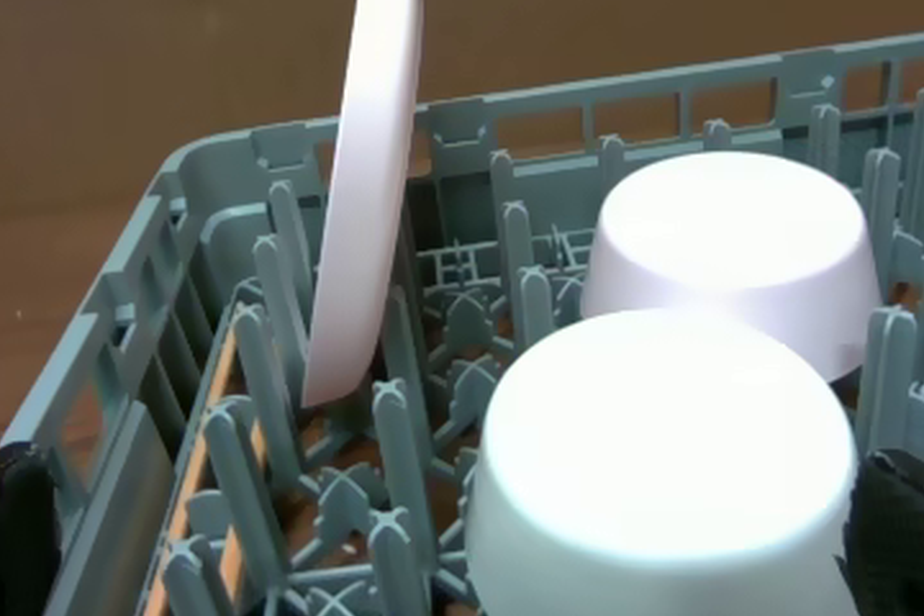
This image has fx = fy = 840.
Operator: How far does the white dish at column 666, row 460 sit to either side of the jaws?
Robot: The sideways correction needed to align the end effector with the white dish at column 666, row 460 is 5.5 cm to the right.
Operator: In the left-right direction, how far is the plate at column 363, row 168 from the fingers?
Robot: Measured left/right from the fingertips, the plate at column 363, row 168 sits 2.7 cm to the left.
